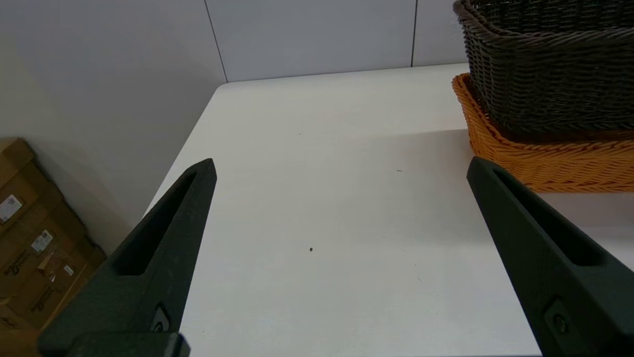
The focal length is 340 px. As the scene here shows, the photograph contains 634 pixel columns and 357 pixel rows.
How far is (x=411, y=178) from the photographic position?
44.0 centimetres

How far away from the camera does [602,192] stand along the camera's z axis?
0.389m

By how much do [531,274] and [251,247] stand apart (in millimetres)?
322

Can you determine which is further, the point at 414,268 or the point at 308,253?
the point at 308,253

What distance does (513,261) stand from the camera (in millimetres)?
95

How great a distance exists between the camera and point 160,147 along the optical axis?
0.860 meters

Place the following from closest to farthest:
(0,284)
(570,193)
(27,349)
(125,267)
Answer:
(125,267)
(570,193)
(0,284)
(27,349)

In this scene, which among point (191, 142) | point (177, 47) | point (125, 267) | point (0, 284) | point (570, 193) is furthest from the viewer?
point (0, 284)

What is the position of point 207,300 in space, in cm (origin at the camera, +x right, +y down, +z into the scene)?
(-10.7, 12.0, 32.9)

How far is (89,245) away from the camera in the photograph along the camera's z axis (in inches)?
45.34

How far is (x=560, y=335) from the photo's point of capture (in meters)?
0.075

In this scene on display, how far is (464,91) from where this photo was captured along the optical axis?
1.407 ft

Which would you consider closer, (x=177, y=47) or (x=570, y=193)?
(x=570, y=193)

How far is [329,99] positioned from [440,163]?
0.256m

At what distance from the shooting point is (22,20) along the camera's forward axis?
0.665m

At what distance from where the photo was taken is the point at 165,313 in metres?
0.077

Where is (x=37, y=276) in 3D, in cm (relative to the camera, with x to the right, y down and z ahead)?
(-79.3, 27.9, 95.2)

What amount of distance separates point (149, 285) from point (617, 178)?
0.470 m

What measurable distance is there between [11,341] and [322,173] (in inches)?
45.17

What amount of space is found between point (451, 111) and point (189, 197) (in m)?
0.543

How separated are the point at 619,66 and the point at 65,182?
1.237 metres

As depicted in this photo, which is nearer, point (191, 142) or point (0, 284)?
point (191, 142)

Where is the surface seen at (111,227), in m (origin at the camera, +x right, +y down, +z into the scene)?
(-0.686, 0.163, 1.121)
